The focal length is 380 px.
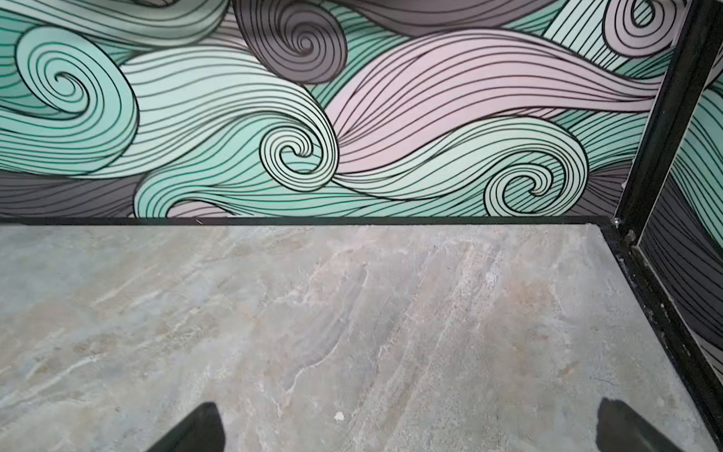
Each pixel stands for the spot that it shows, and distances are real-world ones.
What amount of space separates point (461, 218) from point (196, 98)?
0.401m

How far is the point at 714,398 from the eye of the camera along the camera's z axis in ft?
1.076

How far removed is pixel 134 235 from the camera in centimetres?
58.6

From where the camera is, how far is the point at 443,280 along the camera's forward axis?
450 millimetres

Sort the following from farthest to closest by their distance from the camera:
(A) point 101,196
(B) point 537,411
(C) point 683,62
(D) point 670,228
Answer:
(A) point 101,196
(D) point 670,228
(C) point 683,62
(B) point 537,411

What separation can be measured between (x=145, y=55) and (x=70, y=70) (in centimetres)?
10.7

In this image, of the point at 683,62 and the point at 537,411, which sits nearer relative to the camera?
the point at 537,411

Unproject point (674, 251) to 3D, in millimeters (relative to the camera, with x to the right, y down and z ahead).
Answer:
(395, 30, 432)

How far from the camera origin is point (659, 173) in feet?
1.462

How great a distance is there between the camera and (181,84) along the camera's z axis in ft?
1.692

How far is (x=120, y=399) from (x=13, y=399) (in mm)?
104

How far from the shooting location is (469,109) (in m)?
0.473

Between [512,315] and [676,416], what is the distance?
0.157 meters

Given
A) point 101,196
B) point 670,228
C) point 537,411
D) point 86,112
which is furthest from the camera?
point 101,196

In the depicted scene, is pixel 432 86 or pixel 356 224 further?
pixel 356 224

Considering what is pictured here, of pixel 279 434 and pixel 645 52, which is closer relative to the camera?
pixel 279 434

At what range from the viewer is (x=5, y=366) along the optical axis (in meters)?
0.442

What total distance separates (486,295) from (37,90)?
63.0 centimetres

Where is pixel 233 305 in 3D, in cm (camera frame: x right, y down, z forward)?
(-14.3, 8.5, 46.3)

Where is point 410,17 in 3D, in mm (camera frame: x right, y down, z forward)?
(58, -225, 421)

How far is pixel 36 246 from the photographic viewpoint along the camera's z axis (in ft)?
1.946

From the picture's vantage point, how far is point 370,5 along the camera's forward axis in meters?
0.421

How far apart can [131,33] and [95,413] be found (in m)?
0.393
